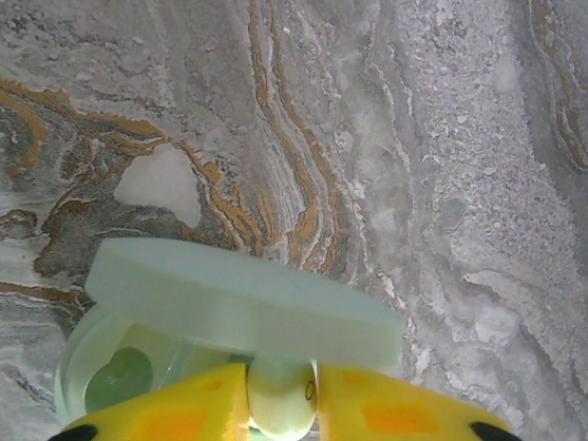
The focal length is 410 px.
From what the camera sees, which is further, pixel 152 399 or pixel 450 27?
pixel 450 27

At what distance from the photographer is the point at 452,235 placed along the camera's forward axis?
0.146m

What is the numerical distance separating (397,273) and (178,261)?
0.089 metres

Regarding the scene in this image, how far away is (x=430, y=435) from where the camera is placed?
0.061 meters

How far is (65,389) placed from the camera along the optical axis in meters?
0.081

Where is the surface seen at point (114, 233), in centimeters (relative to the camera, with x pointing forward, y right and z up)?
(9.7, -4.3, -0.3)

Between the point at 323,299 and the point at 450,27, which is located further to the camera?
the point at 450,27

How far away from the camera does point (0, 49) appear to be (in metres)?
0.084

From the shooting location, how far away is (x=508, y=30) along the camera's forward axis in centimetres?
15.0

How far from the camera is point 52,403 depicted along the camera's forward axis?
9.3cm

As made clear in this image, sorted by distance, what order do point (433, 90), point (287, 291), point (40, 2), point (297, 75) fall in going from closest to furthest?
point (287, 291), point (40, 2), point (297, 75), point (433, 90)

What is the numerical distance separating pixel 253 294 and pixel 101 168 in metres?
0.057

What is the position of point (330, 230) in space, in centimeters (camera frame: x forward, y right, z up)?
(12.3, 1.1, -0.3)

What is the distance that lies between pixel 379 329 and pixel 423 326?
81 mm

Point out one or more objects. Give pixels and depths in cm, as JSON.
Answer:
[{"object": "mint charging case", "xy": [246, 301], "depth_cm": 5.9}, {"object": "round well", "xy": [119, 377], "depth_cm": 8.3}, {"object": "small pale earbud", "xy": [280, 408], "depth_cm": 8.2}]

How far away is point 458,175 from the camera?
14.5 cm

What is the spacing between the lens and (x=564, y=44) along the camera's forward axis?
165 millimetres
